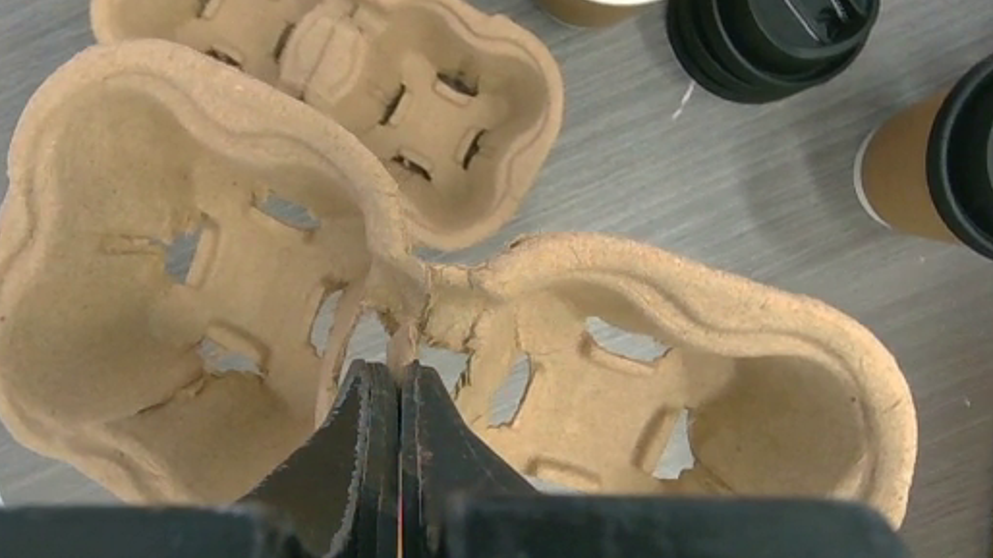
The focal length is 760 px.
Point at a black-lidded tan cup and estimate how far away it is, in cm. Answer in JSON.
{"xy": [941, 172], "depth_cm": 29.5}
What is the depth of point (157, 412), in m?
0.20
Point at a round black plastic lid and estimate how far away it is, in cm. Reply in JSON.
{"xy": [980, 134], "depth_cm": 28.3}
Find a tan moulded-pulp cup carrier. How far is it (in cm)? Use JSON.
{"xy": [443, 85], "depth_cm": 36.8}
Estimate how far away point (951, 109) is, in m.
0.29
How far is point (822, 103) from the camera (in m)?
0.38
